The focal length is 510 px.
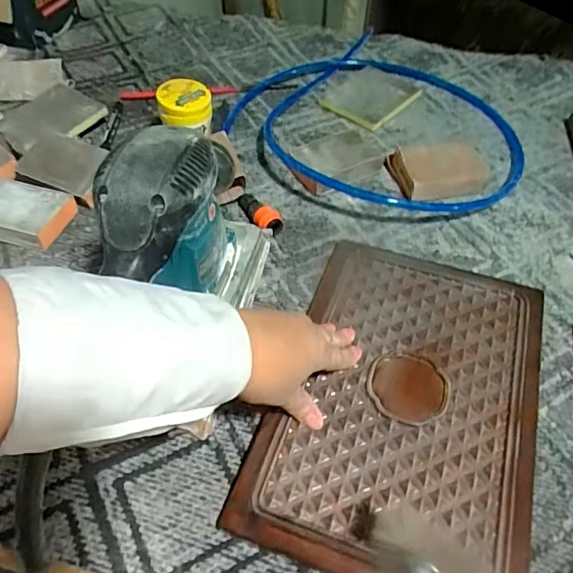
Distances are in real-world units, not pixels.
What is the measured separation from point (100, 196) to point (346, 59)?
1.920 ft

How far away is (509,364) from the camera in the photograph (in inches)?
17.74

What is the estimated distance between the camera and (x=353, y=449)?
1.315 ft

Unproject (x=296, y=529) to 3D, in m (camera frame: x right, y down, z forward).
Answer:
(0.007, 0.172, 0.362)

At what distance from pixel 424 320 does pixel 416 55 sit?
20.97 inches

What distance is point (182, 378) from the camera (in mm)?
265

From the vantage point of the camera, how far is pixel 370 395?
431 millimetres

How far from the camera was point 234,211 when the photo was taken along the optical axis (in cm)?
59.8

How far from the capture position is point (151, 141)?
0.36 meters

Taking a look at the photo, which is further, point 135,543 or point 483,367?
point 483,367

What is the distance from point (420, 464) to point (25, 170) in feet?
1.77

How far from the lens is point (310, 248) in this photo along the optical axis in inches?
22.22

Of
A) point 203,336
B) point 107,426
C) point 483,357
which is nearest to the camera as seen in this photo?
point 107,426

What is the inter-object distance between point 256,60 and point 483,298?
56.8 cm

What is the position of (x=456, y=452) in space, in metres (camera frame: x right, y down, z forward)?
(0.133, 0.129, 0.399)

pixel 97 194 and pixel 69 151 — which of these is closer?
pixel 97 194

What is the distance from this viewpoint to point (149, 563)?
0.36 metres

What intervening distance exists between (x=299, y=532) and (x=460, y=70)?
720mm

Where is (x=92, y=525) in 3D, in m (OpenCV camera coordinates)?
(-0.141, 0.173, 0.371)

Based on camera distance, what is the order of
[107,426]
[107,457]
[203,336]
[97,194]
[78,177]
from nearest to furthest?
[107,426], [203,336], [97,194], [107,457], [78,177]

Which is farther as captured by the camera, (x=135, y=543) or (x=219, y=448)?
(x=219, y=448)

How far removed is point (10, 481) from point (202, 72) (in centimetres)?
66.5

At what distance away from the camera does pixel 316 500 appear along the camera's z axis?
0.38 meters
